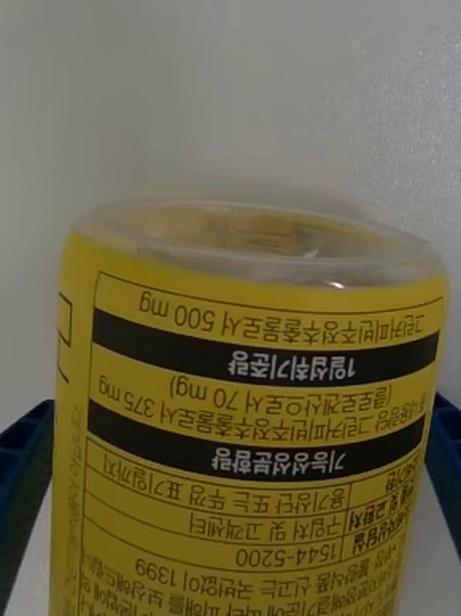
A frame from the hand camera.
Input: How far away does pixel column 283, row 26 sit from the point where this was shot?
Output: Around 12.4 cm
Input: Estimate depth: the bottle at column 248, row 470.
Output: Around 8.3 cm
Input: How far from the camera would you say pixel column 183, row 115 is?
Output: Around 13.1 cm
